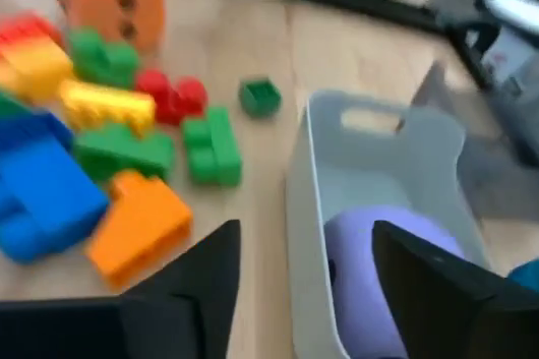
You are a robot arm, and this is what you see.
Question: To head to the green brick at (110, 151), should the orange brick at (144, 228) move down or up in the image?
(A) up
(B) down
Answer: A

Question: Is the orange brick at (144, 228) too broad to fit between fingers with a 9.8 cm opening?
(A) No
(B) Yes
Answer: A

